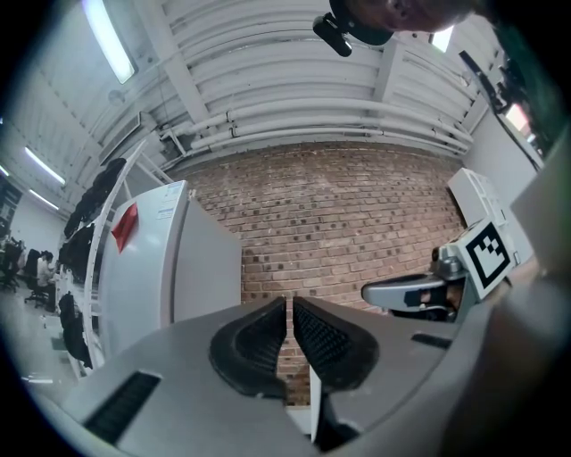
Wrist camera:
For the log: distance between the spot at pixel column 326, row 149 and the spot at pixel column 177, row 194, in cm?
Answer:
That's roughly 133.0 centimeters.
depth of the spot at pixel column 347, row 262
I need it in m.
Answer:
Roughly 0.799 meters from the viewpoint.
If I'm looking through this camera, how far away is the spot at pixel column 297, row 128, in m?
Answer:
Estimated at 1.101 meters.
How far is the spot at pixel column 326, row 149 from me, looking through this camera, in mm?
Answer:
Around 1207 millimeters.
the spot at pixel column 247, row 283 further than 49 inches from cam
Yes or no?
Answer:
no
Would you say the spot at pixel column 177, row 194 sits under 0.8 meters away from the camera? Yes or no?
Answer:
yes
